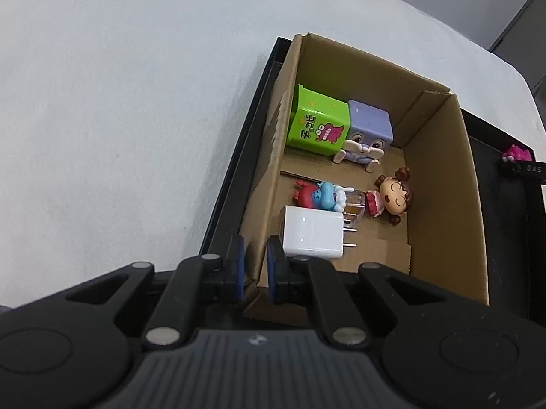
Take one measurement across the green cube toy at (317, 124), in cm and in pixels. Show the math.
True size ≈ 4.7 cm
Opposite edges: (310, 151), (325, 95)
Size in the image = √((325 - 310)² + (151 - 95)²) = 58 px
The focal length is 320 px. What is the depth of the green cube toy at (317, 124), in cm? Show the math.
Distance = focal length × true size / size in the image = 320 × 4.7 / 58 = 25.9 cm
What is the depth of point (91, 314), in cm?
6.1
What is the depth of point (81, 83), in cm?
28.1
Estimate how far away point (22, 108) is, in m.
0.254
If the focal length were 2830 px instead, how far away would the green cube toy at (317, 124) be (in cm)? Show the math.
Distance = focal length × true size / size in the image = 2830 × 4.7 / 58 = 229.3 cm
